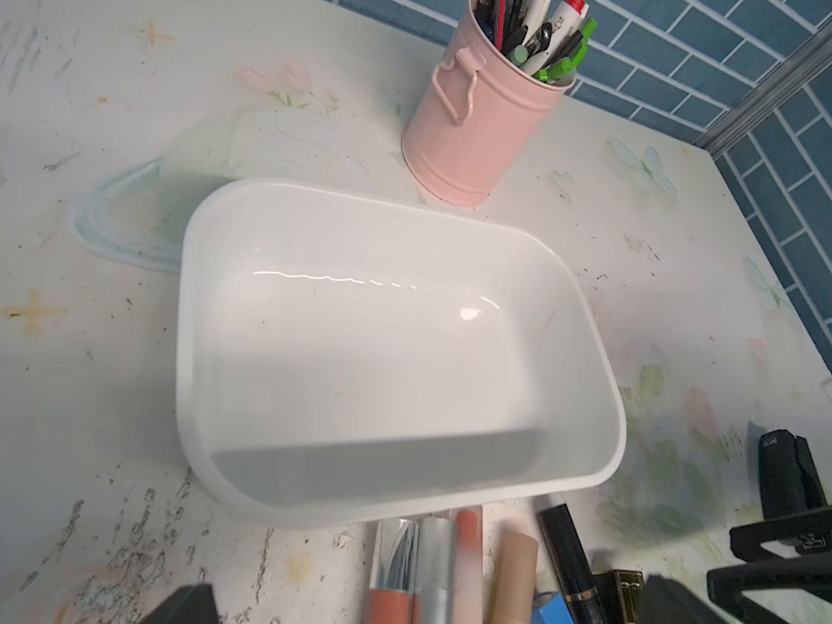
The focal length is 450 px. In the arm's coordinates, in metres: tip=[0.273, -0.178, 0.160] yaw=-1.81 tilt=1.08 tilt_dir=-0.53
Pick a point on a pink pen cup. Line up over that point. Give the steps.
Pink pen cup: at (483, 109)
Spot straight below the gripper: (273, 606)
Error right in the picture ≈ 0.081 m
Error up in the picture ≈ 0.286 m
Picture right, in the arm's axes = (cos(yaw), sin(yaw)) = (cos(-1.81), sin(-1.81)) = (-0.237, -0.972)
Picture up, in the arm's axes = (-sin(yaw), cos(yaw)) = (0.972, -0.237)
Move = error right * picture right + error up * picture up = 0.081 * (-0.237, -0.972) + 0.286 * (0.972, -0.237) = (0.259, -0.147) m
Target = tip + move = (0.273, -0.178) + (0.259, -0.147) = (0.532, -0.325) m
Distance to move = sqrt(0.259^2 + (-0.147)^2) = 0.298 m
Lined up before moving (within 0.02 m)? 0.298 >= 0.02, so no
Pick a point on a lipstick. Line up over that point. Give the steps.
Lipstick: at (555, 518)
Spot straight below the gripper: (273, 606)
Error right in the picture ≈ 0.160 m
Error up in the picture ≈ 0.045 m
Picture right, in the arm's axes = (cos(yaw), sin(yaw)) = (cos(-1.81), sin(-1.81)) = (-0.237, -0.972)
Picture up, in the arm's axes = (-sin(yaw), cos(yaw)) = (0.972, -0.237)
Move = error right * picture right + error up * picture up = 0.160 * (-0.237, -0.972) + 0.045 * (0.972, -0.237) = (0.006, -0.166) m
Target = tip + move = (0.273, -0.178) + (0.006, -0.166) = (0.279, -0.344) m
Distance to move = sqrt(0.006^2 + (-0.166)^2) = 0.166 m
Lined up before moving (within 0.02 m)? 0.166 >= 0.02, so no
